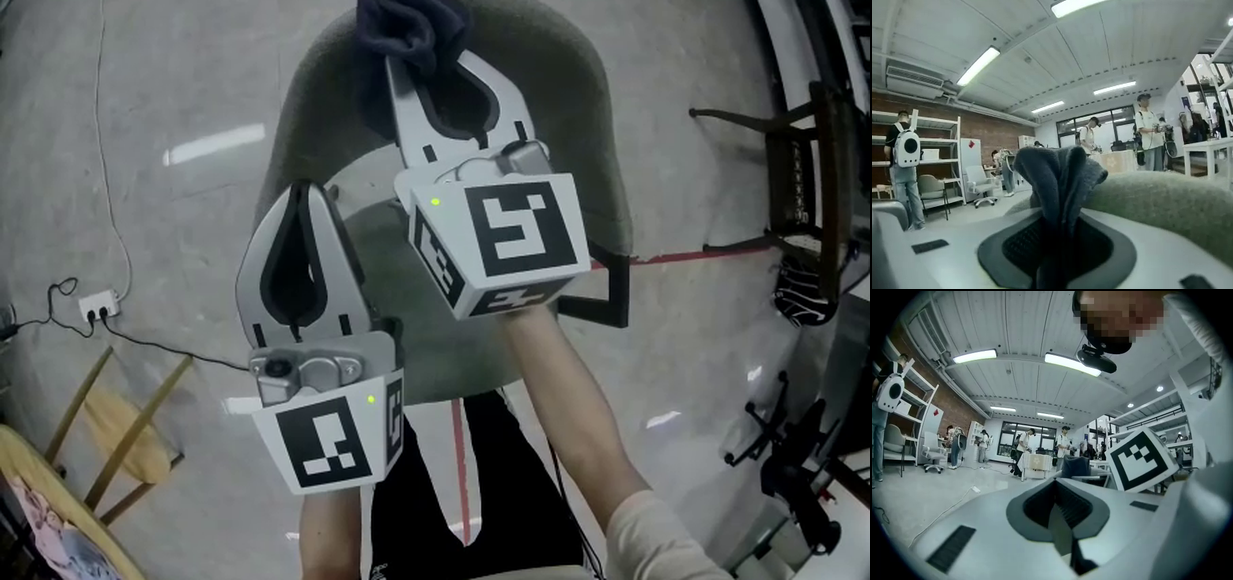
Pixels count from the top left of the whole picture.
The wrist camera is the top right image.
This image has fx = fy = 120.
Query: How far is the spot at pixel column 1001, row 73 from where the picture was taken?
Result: 2.59 m
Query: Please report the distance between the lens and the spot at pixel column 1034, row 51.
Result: 2.10 m
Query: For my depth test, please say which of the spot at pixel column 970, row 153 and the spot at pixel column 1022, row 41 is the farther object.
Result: the spot at pixel column 970, row 153
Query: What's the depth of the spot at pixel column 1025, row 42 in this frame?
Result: 1.61 m
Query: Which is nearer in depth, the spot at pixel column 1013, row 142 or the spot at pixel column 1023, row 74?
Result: the spot at pixel column 1023, row 74
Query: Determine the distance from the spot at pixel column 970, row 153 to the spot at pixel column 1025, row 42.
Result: 2.61 m
